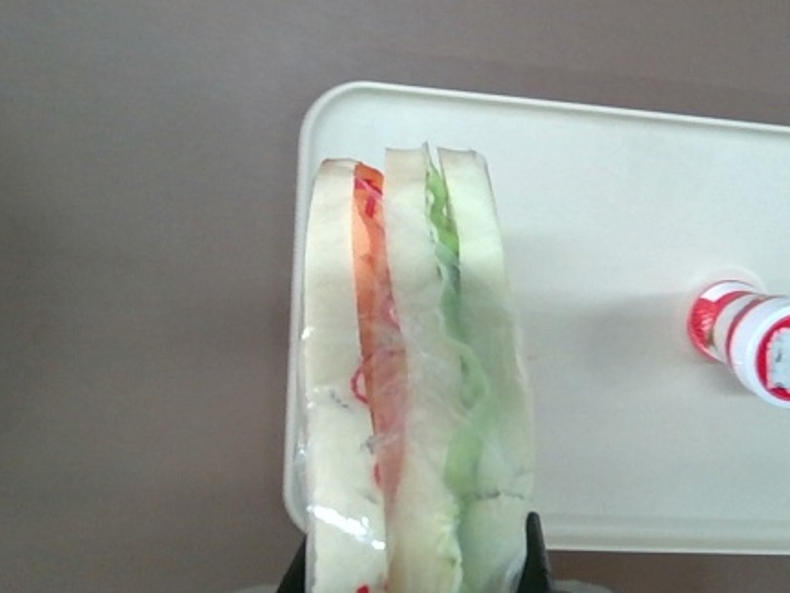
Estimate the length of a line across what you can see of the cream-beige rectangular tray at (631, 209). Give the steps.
Actual size ≈ 27.0 cm
Edge pixels: (581, 548), (628, 109)
Apparent size = √((628 - 581)² + (548 - 109)²) = 442 px
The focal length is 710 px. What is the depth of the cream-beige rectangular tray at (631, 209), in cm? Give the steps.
Depth = focal length · actual size / apparent size = 710 · 27.0 / 442 = 43.4 cm
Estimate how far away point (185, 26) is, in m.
0.38
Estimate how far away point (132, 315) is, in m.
0.40
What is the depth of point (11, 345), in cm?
39.2
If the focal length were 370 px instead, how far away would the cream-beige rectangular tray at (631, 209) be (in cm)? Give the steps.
Depth = focal length · actual size / apparent size = 370 · 27.0 / 442 = 22.6 cm
